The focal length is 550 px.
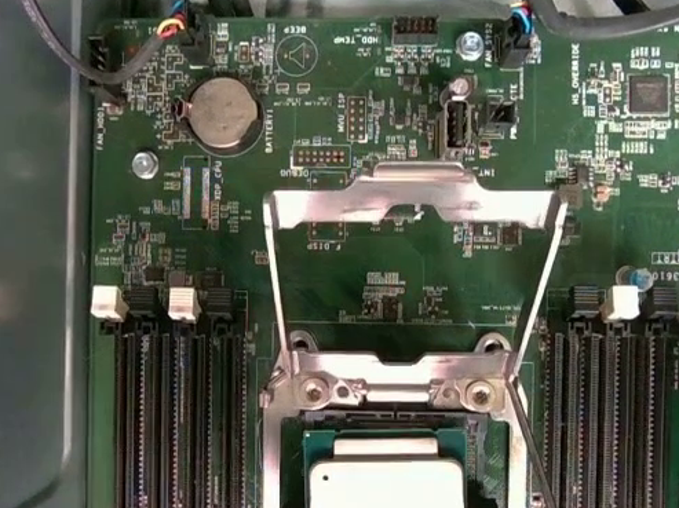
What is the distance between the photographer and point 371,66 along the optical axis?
0.16 meters

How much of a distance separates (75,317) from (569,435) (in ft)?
0.48

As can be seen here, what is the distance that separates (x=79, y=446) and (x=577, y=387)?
0.14 m

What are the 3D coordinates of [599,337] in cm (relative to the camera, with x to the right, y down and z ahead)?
(7.3, 2.3, 15.0)

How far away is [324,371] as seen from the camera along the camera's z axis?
15.0cm

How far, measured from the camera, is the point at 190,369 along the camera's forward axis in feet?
0.51

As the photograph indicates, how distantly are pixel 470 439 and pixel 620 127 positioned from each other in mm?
100

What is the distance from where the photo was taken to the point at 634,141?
0.520 feet

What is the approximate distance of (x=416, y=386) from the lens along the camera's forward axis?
0.490 ft

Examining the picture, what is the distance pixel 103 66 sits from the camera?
0.518 feet

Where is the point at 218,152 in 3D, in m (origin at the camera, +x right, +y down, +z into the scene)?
(-0.035, -0.029, 0.160)

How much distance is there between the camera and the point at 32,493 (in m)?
0.14

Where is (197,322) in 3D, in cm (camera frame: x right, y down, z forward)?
(-4.0, 1.9, 15.2)

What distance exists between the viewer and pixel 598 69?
0.526ft

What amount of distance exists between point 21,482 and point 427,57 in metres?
0.16

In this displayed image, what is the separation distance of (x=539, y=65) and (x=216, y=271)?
0.365 ft

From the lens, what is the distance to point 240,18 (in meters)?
0.17

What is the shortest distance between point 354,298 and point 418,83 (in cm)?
6.5
